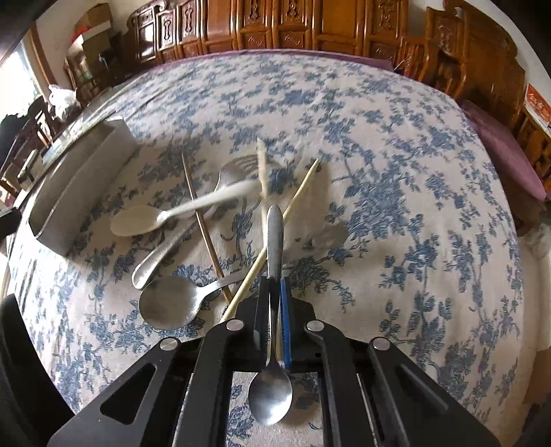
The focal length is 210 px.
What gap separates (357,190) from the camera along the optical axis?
0.18 metres

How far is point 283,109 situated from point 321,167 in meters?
0.13

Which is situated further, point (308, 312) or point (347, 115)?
point (347, 115)

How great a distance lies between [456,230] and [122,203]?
0.37 m

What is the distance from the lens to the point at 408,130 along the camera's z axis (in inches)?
9.04

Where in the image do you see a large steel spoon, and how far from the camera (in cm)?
[169,306], 13.4 cm

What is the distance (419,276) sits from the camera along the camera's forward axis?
0.456 feet

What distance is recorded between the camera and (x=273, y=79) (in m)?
0.32

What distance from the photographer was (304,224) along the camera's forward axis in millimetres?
170

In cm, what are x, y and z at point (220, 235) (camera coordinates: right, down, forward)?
(-4.5, 0.2, 17.1)

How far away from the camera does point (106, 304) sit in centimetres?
14.5

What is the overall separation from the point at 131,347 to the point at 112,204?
0.17 metres

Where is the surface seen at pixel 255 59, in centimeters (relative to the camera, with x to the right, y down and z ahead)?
(-4.8, -44.7, 41.3)

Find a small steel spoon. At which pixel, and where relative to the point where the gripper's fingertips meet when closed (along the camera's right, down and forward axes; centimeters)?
[272,389], offset (-0.2, 6.6, -1.9)

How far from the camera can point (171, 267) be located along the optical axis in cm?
16.0

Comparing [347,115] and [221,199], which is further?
[347,115]

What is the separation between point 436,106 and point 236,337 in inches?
19.76

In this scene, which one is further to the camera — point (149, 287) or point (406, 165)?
point (406, 165)

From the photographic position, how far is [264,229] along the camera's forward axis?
0.17m
